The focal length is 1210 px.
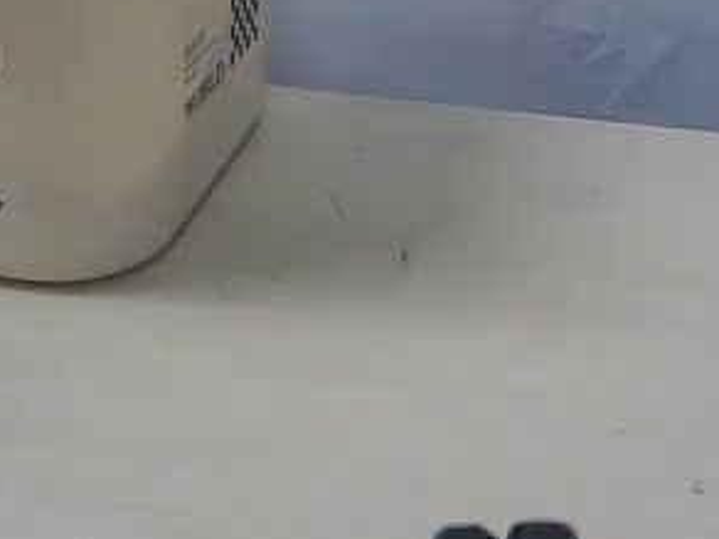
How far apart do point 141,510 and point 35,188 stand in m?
0.15

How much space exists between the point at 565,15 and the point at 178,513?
1.585 ft

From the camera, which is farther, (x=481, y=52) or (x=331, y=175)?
(x=481, y=52)

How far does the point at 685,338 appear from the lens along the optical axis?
1.573 feet

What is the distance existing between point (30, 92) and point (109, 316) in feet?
0.30

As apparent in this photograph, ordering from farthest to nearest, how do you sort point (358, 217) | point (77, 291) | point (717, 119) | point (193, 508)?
point (717, 119) > point (358, 217) > point (77, 291) > point (193, 508)

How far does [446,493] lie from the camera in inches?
15.74

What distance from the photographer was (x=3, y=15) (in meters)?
0.44

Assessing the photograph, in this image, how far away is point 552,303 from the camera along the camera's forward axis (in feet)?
1.64

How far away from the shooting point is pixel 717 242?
1.794 feet

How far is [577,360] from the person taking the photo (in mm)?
466

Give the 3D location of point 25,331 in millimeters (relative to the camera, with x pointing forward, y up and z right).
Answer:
(482, -24, -125)

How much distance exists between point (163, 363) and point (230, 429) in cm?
4.9

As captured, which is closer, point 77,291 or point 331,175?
point 77,291

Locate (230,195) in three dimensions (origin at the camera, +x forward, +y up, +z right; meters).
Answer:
(0.581, 0.035, -0.060)

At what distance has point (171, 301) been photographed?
501 mm

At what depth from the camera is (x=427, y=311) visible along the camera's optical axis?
49.5 cm

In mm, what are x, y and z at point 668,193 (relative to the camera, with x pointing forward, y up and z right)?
(590, 38, 153)

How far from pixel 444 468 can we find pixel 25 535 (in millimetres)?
132

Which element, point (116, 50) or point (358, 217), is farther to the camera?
point (358, 217)

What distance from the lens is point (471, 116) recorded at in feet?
2.18

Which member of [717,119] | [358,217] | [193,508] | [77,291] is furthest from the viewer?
[717,119]

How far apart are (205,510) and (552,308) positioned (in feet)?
0.57
